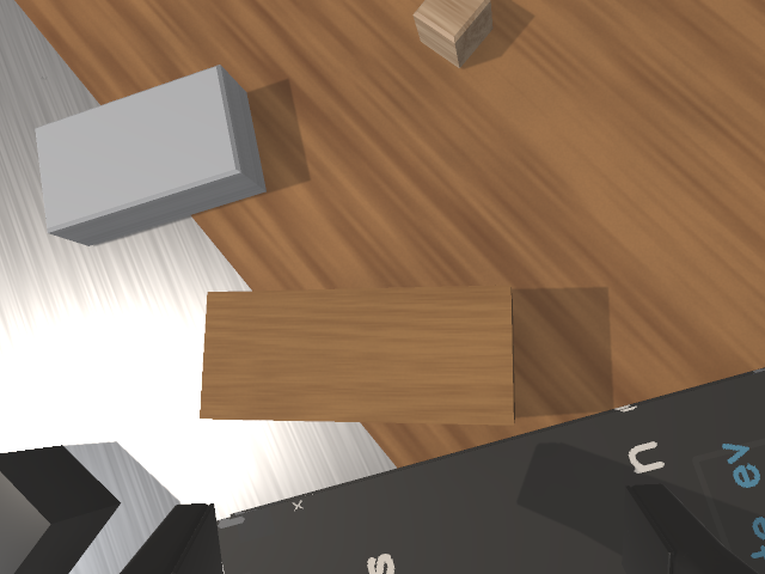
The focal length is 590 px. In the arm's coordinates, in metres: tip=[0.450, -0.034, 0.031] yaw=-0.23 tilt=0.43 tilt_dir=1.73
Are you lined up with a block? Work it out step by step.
Block: pixel (361, 355)
Going straight down, the gripper lands at: (458, 478)
Error right in the image ≈ -0.023 m
Error up in the image ≈ 0.035 m
Image right, in the arm's axes = (cos(yaw), sin(yaw)) = (cos(-0.23), sin(-0.23)) = (0.974, -0.228)
Image up, in the arm's axes = (-sin(yaw), cos(yaw)) = (0.228, 0.974)
Move = error right × image right + error up × image up = -0.023 × (0.974, -0.228) + 0.035 × (0.228, 0.974) = (-0.014, 0.039) m
Goal = tip + move = (0.450, -0.034) + (-0.014, 0.039) = (0.436, 0.005) m
Distance to move = √((-0.014)² + 0.039²) = 0.041 m
Lined up (within 0.02 m)? 0.041 ≥ 0.02, so no
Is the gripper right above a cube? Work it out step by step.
Cube: pixel (22, 514)
Going straight down, the gripper lands at: (458, 478)
Error right in the image ≈ -0.126 m
Error up in the image ≈ -0.006 m
Image right, in the arm's axes = (cos(yaw), sin(yaw)) = (cos(-0.23), sin(-0.23)) = (0.974, -0.228)
Image up, in the arm's axes = (-sin(yaw), cos(yaw)) = (0.228, 0.974)
Move = error right × image right + error up × image up = -0.126 × (0.974, -0.228) + (-0.006) × (0.228, 0.974) = (-0.124, 0.023) m
Goal = tip + move = (0.450, -0.034) + (-0.124, 0.023) = (0.326, -0.011) m
Distance to move = √((-0.124)² + 0.023²) = 0.126 m
Lined up (within 0.02 m)? 0.126 ≥ 0.02, so no
